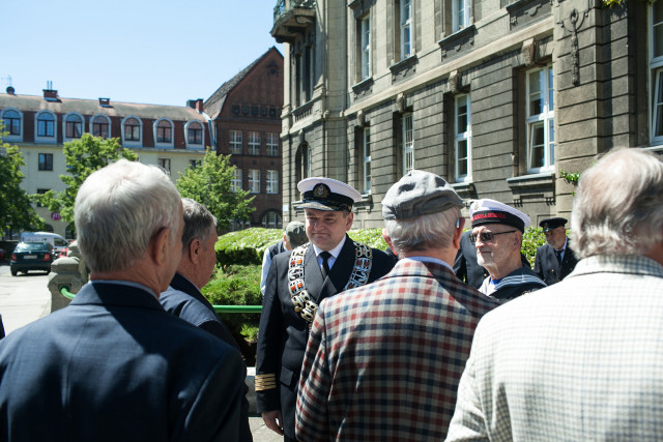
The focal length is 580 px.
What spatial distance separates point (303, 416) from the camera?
7.45ft

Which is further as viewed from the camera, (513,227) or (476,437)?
(513,227)

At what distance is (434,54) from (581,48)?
267 inches

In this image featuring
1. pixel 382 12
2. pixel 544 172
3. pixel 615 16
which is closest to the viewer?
pixel 615 16

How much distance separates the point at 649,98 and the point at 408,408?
11.1 m

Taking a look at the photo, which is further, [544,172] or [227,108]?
[227,108]

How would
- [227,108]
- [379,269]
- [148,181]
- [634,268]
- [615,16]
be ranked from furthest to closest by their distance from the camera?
[227,108] > [615,16] > [379,269] > [148,181] > [634,268]

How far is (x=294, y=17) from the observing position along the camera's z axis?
2778 centimetres

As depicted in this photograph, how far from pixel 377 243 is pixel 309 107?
714 inches

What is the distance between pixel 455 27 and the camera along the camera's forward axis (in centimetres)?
1747

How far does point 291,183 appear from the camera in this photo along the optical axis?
30.9m

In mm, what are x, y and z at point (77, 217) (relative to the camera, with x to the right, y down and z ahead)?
(-744, -9, 1703)

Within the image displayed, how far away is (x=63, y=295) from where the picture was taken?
8.21m

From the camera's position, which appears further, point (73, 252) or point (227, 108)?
point (227, 108)

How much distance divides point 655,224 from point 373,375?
1.08 meters

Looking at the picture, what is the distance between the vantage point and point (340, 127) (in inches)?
1006

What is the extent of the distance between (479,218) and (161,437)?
2950 mm

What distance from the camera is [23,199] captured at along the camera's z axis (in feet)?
153

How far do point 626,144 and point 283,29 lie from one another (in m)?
21.6

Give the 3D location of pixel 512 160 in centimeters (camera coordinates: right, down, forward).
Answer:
(453, -151, 1461)

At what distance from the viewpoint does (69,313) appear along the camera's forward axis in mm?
1640

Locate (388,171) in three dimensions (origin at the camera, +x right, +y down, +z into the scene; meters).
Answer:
(2.10, -1.82, 21.27)

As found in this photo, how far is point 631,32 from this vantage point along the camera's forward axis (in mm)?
11047
